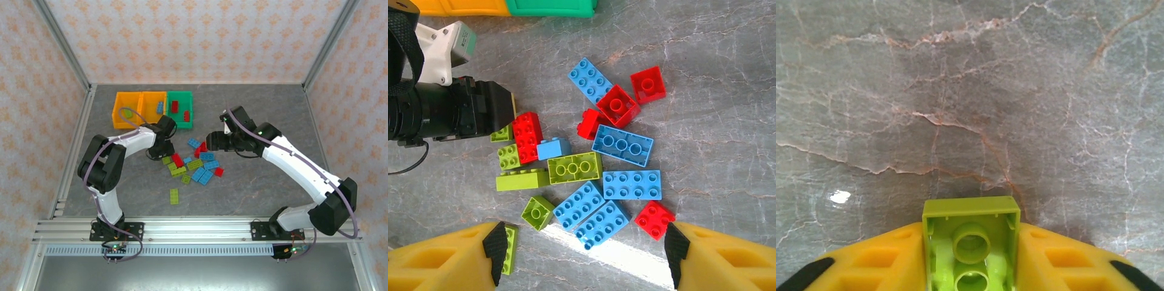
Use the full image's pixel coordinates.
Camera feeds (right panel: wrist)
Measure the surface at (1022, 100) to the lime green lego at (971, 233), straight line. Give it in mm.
47 mm
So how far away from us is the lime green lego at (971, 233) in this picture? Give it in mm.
77 mm
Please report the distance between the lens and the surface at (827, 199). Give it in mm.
86 mm
